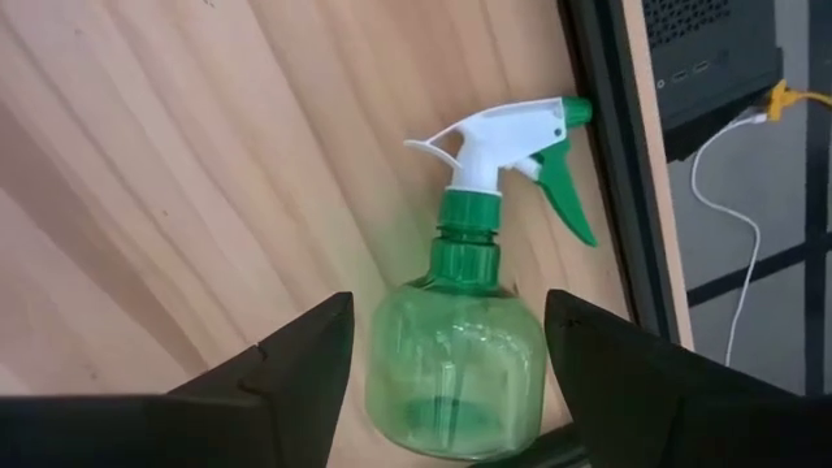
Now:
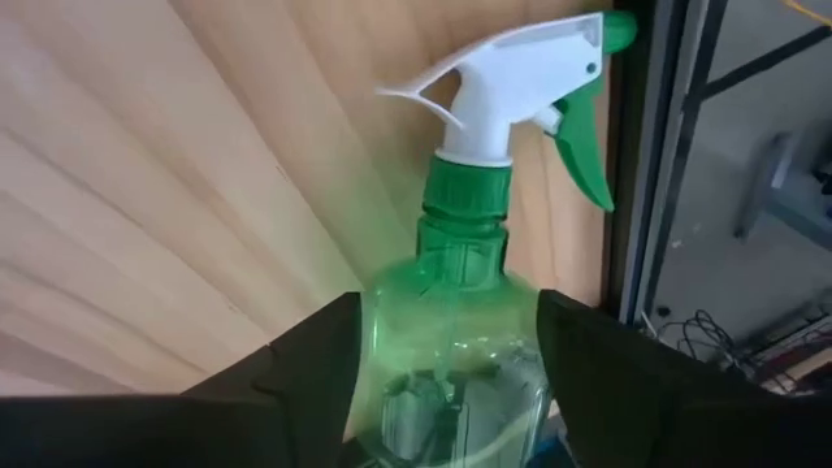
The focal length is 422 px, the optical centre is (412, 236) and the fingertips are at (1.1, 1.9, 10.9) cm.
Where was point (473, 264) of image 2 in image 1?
[468, 263]
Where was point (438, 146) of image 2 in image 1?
[448, 183]
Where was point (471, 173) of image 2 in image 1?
[466, 196]
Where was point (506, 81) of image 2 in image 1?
[493, 138]
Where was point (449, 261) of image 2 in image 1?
[448, 261]
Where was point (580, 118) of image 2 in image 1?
[556, 169]
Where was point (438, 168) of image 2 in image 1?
[446, 196]
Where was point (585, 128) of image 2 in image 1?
[562, 176]
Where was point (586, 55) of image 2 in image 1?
[553, 124]
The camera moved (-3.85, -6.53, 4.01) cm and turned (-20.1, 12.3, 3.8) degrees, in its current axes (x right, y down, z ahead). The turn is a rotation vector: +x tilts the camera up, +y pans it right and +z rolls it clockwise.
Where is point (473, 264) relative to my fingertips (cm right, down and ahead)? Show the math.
Same point in image 1: (468, 263)
Lens distortion: small
Corrected for the turn = (468, 263) rotated by (20.1, -12.3, -3.8) degrees = (373, 110)
Shift in y = 110 - 264 = -154 px
Pixels from centre = 110 - 236 = -126 px
Depth = (focal length * move down - pixels from centre * move ahead) / shift = (422 * (-6.53) - (-126) * 4.01) / (-154) = (-2755.66 - (-505.26)) / (-154) = -2250.4 / (-154) = 14.6 cm
Right of the camera = (x - centre x) * depth / focal length = (473 - 412) * 14.6 / 422 = 2.1 cm
Down from the camera = (y - centre y) * depth / focal length = (264 - 236) * 14.6 / 422 = 1.0 cm
Offset = (right, down, depth) - fingertips = (2.1, 1.0, 14.6) - (1.1, 1.9, 10.9) = (1.0, -0.9, 3.7) cm
Is that point where the fingertips would close? no
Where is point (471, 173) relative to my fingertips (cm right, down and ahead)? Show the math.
Same point in image 1: (466, 196)
Lens distortion: small
Corrected for the turn = (466, 196) rotated by (20.1, -12.3, -3.8) degrees = (367, 34)
Shift in y = 34 - 173 = -139 px
Pixels from centre = 34 - 236 = -202 px
Depth = (focal length * move down - pixels from centre * move ahead) / shift = (422 * (-6.53) - (-202) * 4.01) / (-139) = (-2755.66 - (-810.02)) / (-139) = -1945.64 / (-139) = 14.0 cm
Right of the camera = (x - centre x) * depth / focal length = (471 - 412) * 14.0 / 422 = 2.0 cm
Down from the camera = (y - centre y) * depth / focal length = (173 - 236) * 14.0 / 422 = -2.1 cm
Offset = (right, down, depth) - fingertips = (2.0, -2.1, 14.0) - (1.1, 1.9, 10.9) = (0.9, -4.0, 3.1) cm
Is that point where the fingertips would close? no
